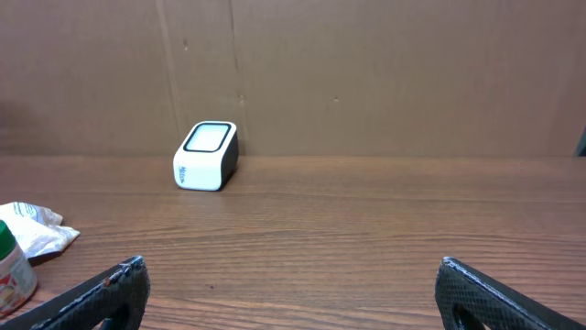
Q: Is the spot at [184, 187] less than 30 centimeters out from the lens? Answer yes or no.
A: no
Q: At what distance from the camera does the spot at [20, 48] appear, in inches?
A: 24.0 inches
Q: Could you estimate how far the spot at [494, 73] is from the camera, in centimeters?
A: 53.3 centimeters
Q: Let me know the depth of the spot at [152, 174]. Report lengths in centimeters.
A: 58.2 centimeters
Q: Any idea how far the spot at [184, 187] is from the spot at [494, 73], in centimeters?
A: 59.2 centimeters
